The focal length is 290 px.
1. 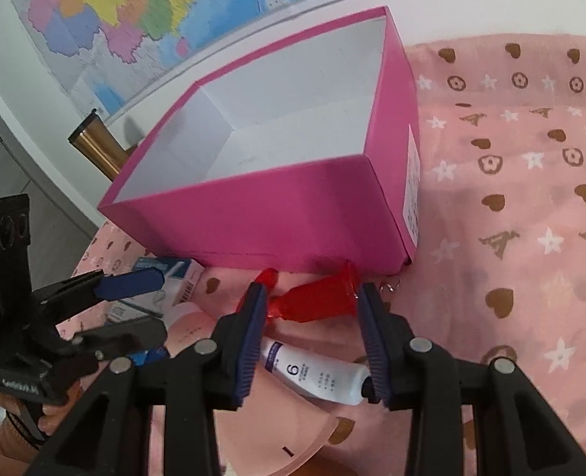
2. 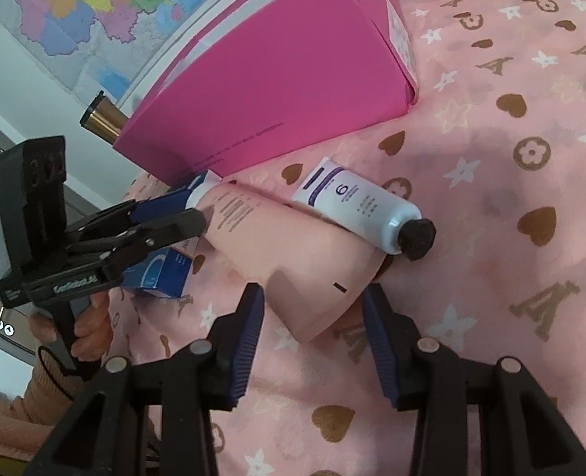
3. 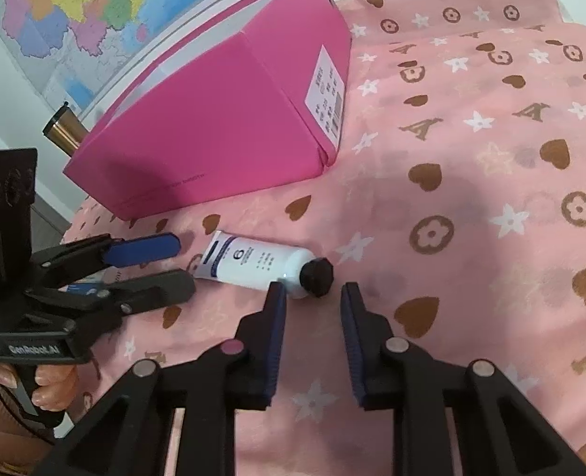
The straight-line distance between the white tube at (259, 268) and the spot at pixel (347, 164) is 86 millimetres.
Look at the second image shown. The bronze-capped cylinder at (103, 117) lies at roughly 472 millimetres from the camera.
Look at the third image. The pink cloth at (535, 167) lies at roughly 107 millimetres from the camera.
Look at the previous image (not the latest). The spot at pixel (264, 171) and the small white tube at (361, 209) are 130 millimetres apart.
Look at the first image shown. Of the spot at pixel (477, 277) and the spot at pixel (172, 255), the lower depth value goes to the spot at pixel (477, 277).
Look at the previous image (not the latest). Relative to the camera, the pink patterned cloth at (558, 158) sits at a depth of 87 millimetres.
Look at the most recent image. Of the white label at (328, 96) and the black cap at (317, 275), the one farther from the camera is the white label.
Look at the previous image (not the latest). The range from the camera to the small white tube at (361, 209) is 128 millimetres.
